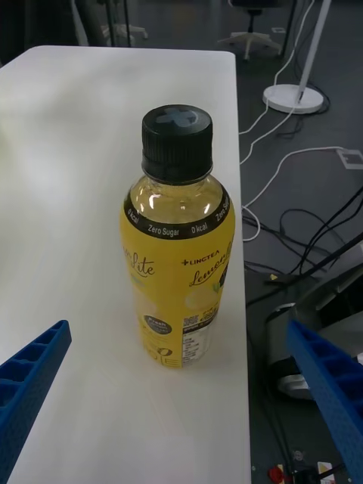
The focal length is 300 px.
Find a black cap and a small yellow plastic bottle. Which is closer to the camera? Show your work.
Black cap: pixel (173, 144), depth ≈ 11.3 cm
Small yellow plastic bottle: pixel (177, 234), depth ≈ 13.5 cm
Depths: 11.3 < 13.5
Answer: black cap
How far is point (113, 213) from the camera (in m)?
0.39
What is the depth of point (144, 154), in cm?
12.6
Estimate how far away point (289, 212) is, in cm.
148.0
